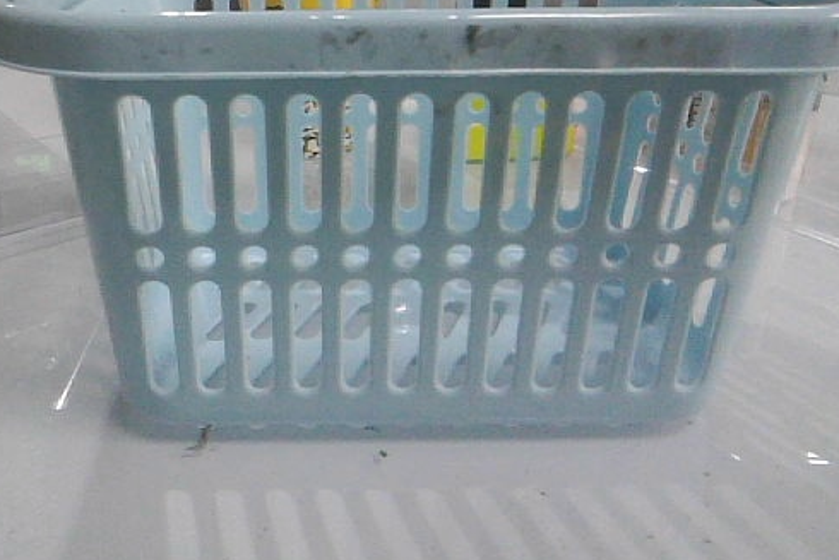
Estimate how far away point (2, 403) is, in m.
0.378
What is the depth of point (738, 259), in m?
0.317
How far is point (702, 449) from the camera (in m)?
0.347
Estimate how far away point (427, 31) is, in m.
0.253
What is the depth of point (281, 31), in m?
0.253
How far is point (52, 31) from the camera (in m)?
0.256
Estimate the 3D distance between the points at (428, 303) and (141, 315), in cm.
11.0
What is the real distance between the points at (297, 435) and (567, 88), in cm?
18.2
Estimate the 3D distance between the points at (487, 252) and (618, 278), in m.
0.052
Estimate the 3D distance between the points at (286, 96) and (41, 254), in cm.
28.5
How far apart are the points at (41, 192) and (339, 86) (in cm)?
36.9
